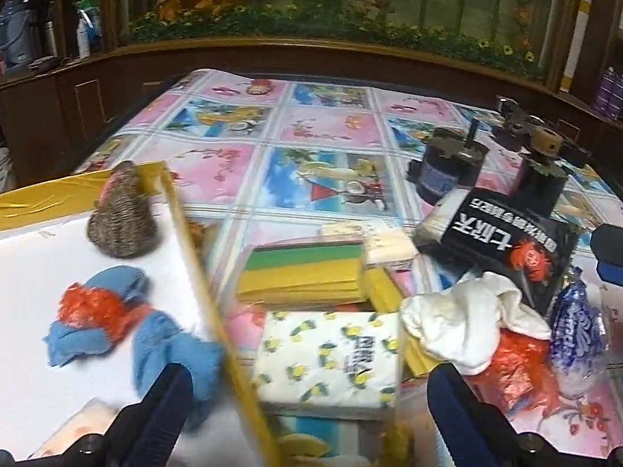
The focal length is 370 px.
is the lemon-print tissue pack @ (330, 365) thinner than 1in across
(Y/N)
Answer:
N
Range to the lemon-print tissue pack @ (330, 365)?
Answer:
169mm
